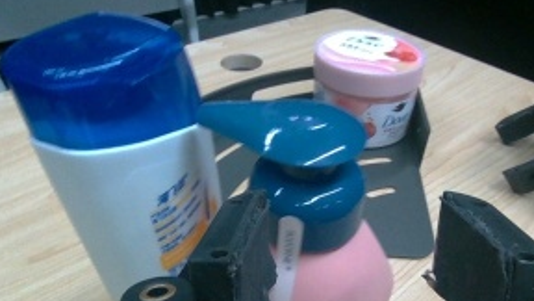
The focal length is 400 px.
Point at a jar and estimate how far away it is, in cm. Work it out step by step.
Position in the image: (368, 62)
Endpoints: (315, 73), (413, 101)
Apparent size = √((413 - 315)² + (101 - 73)²) = 102 px
Actual size ≈ 8.6 cm
Distance = focal length × actual size / apparent size = 400 × 8.6 / 102 = 33.7 cm
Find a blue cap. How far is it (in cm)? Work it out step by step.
Position in the image: (99, 75)
Endpoints: (21, 109), (184, 54)
Apparent size = √((184 - 21)² + (109 - 54)²) = 172 px
Actual size ≈ 4.3 cm
Distance = focal length × actual size / apparent size = 400 × 4.3 / 172 = 10.0 cm
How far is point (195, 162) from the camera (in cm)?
12.9
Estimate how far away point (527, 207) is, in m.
0.318
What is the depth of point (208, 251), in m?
0.073
